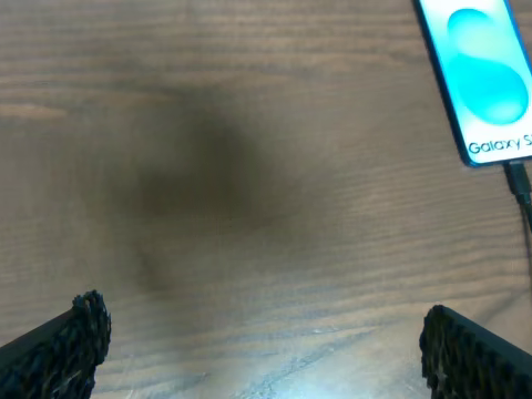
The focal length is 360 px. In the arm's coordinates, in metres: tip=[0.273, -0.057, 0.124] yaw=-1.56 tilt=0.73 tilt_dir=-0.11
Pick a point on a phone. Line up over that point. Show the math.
Phone: at (495, 104)
Going straight down, the gripper lands at: (240, 310)
Gap right in the image: about 0.186 m
Gap up in the image: about 0.147 m
Image right, in the arm's axes = (cos(yaw), sin(yaw)) = (cos(-1.56), sin(-1.56)) = (0.011, -1.000)
Image up, in the arm's axes = (-sin(yaw), cos(yaw)) = (1.000, 0.011)
Move = gap right * image right + gap up * image up = 0.186 * (0.011, -1.000) + 0.147 * (1.000, 0.011) = (0.149, -0.184) m
Goal = tip + move = (0.273, -0.057) + (0.149, -0.184) = (0.422, -0.241) m
Distance to move = sqrt(0.149^2 + (-0.184)^2) = 0.237 m
Lined up to begin with (within 0.02 m)? 0.237 >= 0.02, so no
